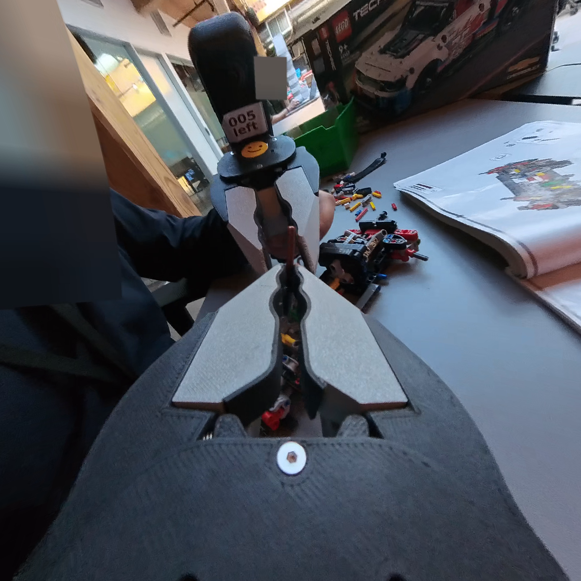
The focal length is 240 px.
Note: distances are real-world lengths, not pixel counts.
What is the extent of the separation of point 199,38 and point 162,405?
8.53 inches

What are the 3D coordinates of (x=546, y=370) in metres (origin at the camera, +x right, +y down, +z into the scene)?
(0.148, 0.046, 0.141)

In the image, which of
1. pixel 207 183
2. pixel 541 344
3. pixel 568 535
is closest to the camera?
pixel 568 535

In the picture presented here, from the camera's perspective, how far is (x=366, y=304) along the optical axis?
0.767 ft

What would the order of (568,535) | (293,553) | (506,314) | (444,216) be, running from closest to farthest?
(293,553), (568,535), (506,314), (444,216)

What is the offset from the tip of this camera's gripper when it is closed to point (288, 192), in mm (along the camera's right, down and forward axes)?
(-1, -63, 38)

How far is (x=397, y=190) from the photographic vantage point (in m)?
0.378

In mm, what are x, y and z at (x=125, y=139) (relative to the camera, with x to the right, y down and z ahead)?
(-582, -532, 862)

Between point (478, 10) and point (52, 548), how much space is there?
2.614ft

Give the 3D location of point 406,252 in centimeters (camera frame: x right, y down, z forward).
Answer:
(11.6, -3.8, 24.4)

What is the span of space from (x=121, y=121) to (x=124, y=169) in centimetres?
16.2

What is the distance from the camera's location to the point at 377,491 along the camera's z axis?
4.5cm

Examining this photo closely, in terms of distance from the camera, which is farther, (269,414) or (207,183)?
(207,183)

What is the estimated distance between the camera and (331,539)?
0.040 metres

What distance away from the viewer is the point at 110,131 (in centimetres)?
82.3

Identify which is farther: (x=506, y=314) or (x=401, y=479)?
(x=506, y=314)

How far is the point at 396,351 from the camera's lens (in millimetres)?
80

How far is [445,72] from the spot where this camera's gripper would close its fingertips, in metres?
0.683

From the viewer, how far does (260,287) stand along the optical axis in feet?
0.368

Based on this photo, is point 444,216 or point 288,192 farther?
point 444,216

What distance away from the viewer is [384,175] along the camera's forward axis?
0.440 meters

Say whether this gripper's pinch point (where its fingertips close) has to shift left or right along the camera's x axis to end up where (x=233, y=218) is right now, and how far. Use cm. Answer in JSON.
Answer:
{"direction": "left", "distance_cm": 4.3}

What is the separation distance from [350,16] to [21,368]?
83.7 cm

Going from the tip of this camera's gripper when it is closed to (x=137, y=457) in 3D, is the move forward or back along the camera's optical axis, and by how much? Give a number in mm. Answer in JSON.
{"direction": "back", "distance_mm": 100}

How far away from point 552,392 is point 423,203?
0.219 meters

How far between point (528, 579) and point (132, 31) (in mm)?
5742

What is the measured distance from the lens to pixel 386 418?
61 mm
